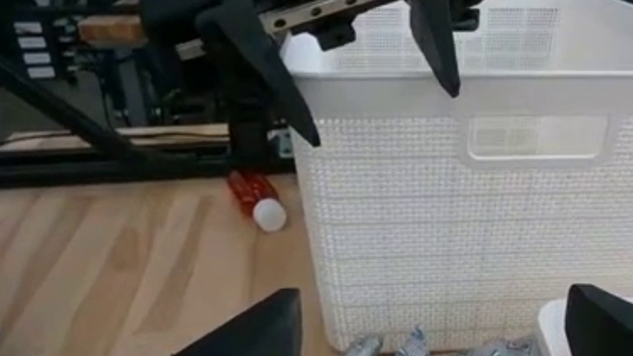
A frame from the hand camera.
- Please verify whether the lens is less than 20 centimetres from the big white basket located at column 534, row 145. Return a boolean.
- false
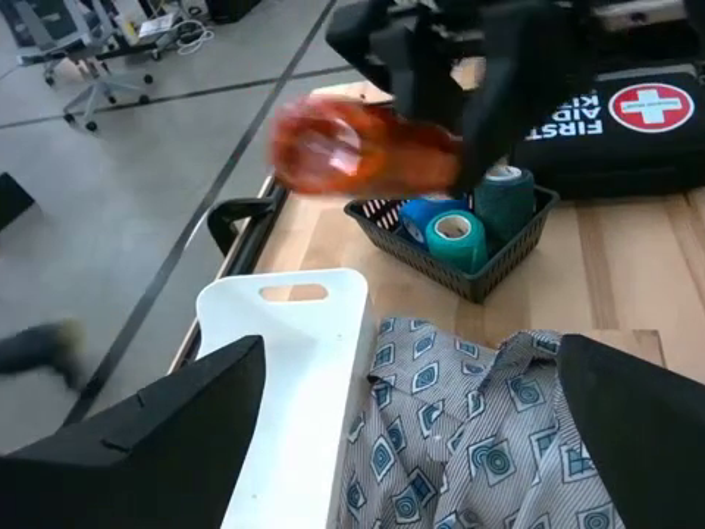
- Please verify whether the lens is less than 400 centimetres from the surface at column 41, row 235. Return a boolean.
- true
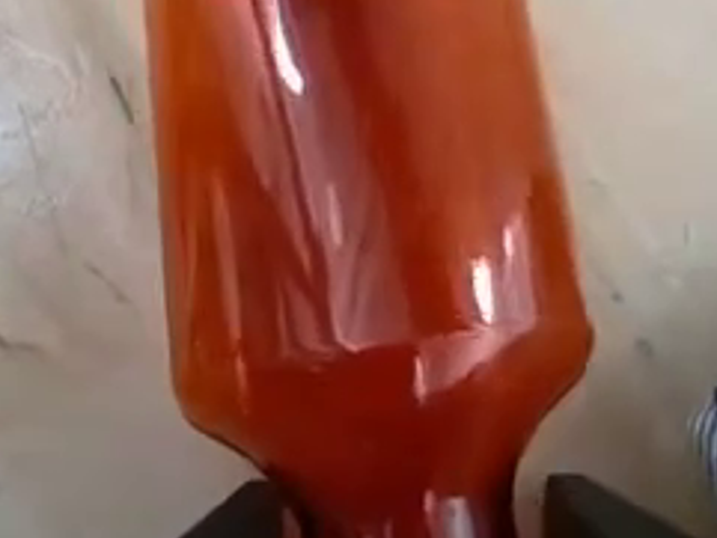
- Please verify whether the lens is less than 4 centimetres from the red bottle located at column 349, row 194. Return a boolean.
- false
